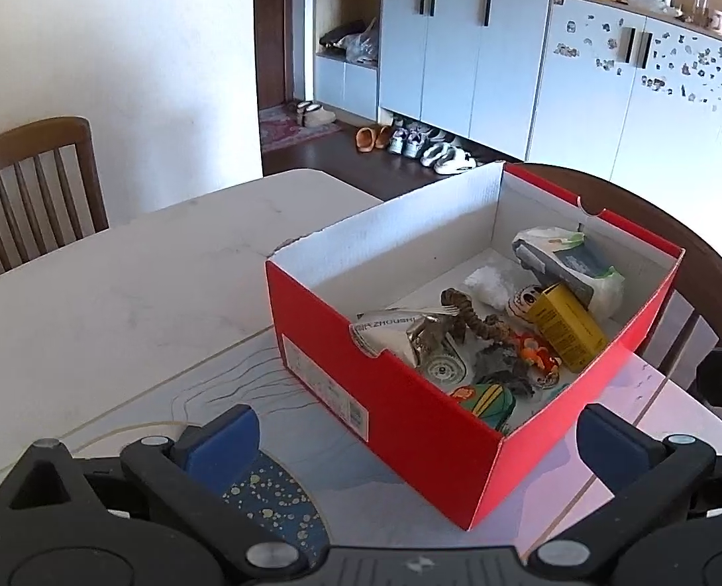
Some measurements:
Compute the depth of the spot at pixel (601, 389) in camera coordinates.
roughly 36.3 cm
What distance is there between the counter located at (93, 300) and the spot at pixel (601, 389)?
roughly 49.6 cm
closest to cam between the counter located at (93, 300) and the spot at pixel (352, 2)?
the counter located at (93, 300)
Given the spot at pixel (118, 301) and the spot at pixel (603, 455), return the one farther from the camera.
the spot at pixel (118, 301)
the depth at the spot at pixel (353, 330)?
roughly 29.2 cm
Work out how far the spot at pixel (502, 439) is from the camera's viewpoint.
roughly 22.6 cm
Along the viewing direction, how far away is the spot at pixel (558, 0)?
roughly 160.7 cm
How far from the spot at pixel (502, 439) is the spot at pixel (353, 330)?
roughly 10.9 cm
